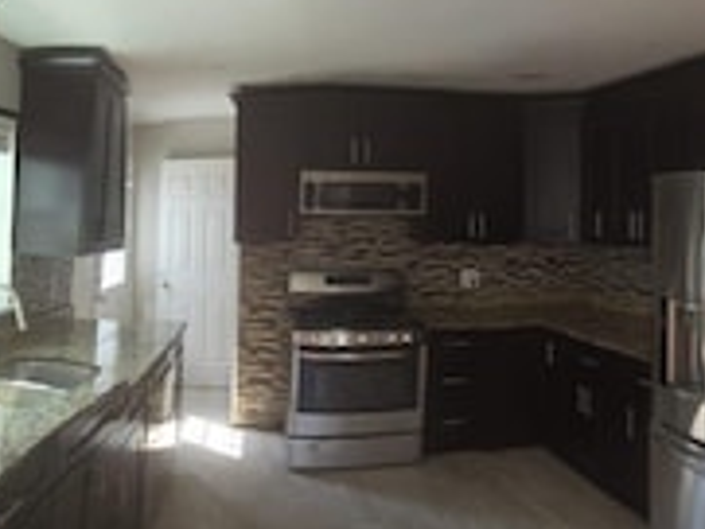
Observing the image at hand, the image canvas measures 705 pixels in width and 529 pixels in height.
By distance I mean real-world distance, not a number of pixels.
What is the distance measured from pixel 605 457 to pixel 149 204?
421cm

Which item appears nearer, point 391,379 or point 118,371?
point 118,371

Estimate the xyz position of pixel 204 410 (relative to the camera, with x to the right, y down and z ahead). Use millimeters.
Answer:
(-998, 1044, 6234)

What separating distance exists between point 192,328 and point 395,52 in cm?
362

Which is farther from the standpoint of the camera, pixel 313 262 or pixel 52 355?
pixel 313 262

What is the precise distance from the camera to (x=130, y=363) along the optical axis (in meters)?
3.62

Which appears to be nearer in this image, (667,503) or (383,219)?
(667,503)

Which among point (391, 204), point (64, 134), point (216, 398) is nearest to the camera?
point (64, 134)

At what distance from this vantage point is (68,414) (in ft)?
8.97

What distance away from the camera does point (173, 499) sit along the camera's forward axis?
429 centimetres

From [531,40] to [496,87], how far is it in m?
1.34

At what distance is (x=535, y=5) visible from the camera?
10.0ft

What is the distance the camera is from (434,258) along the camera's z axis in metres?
5.47

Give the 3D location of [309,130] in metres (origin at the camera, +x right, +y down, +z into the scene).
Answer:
(-0.21, -0.75, 5.06)

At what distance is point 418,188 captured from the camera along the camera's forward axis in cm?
515

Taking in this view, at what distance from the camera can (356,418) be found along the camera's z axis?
477 centimetres

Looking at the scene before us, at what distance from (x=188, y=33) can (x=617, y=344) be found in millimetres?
2456

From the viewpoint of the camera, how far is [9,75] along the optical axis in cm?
411

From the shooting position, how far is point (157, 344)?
13.6 feet

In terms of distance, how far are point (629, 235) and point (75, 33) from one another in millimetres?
2799

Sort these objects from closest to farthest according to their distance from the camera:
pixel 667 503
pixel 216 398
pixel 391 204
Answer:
pixel 667 503 → pixel 391 204 → pixel 216 398

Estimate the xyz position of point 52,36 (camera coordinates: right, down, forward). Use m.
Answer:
(-1.21, -0.93, 3.82)

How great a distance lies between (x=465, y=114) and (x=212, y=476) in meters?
2.52
